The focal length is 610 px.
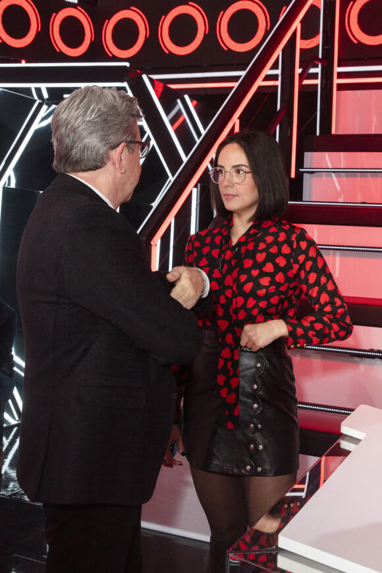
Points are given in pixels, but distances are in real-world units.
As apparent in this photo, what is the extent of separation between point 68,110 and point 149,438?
0.83m

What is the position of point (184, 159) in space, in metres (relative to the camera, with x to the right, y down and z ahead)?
(-0.05, -1.00, 4.77)

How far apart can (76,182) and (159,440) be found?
2.22 feet

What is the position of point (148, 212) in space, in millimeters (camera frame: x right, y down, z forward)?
(-330, -576, 4734)

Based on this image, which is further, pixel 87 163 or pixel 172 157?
pixel 172 157

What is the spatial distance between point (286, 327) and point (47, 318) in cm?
72

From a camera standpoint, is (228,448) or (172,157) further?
(172,157)

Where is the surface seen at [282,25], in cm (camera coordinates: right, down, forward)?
(55, -156, 364)

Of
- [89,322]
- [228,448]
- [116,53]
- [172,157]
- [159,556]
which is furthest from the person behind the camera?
[116,53]

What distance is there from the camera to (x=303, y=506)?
0.97 m

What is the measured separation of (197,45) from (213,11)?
0.41m

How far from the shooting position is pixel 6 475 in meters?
3.69

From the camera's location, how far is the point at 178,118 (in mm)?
4832

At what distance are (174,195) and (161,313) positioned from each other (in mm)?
1396

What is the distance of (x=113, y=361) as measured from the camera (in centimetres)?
144

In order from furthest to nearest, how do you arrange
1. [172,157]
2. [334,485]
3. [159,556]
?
[172,157] > [159,556] > [334,485]

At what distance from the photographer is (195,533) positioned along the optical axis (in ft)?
9.95

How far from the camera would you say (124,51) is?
7.44 meters

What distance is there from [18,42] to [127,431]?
23.5 feet

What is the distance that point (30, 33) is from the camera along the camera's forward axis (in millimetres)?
7465

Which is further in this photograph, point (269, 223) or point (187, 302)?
point (269, 223)

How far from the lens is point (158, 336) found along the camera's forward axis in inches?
55.3

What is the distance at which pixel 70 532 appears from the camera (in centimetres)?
153
